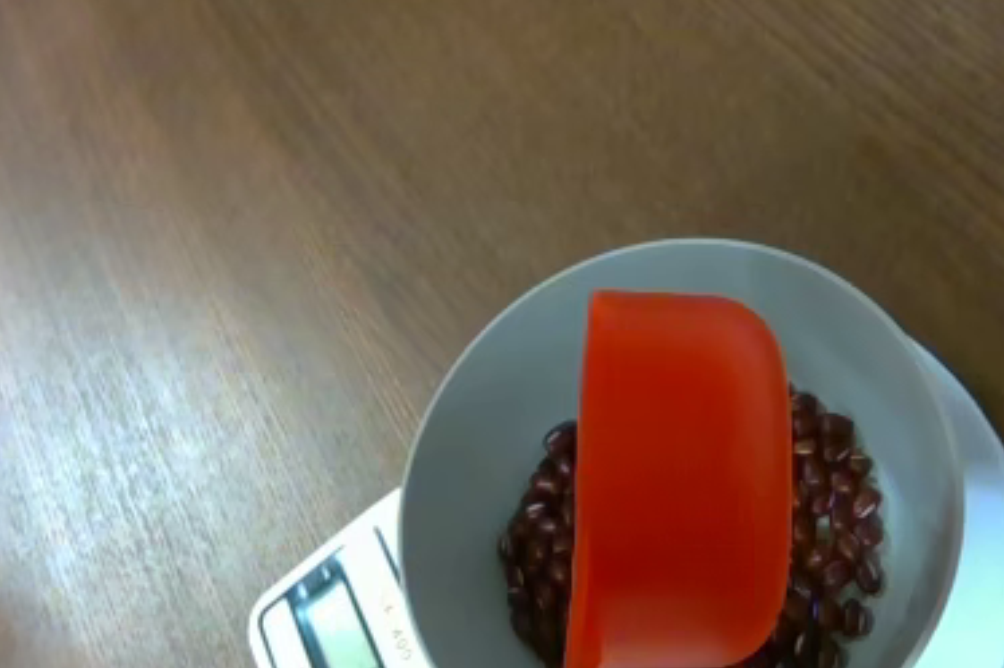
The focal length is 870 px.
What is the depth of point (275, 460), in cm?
32.8
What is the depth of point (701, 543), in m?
0.102
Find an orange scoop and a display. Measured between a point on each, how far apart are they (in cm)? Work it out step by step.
Orange scoop: at (685, 390), depth ≈ 10.5 cm
Display: at (353, 658), depth ≈ 26.8 cm
Difference in the image plane ≈ 11.3 cm
Depth difference = 26.8 - 10.5 = 16.3 cm
Distance = √(difference in the image plane² + depth difference²) = √(11.3² + 16.3²) = 19.8 cm
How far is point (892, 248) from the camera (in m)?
0.276
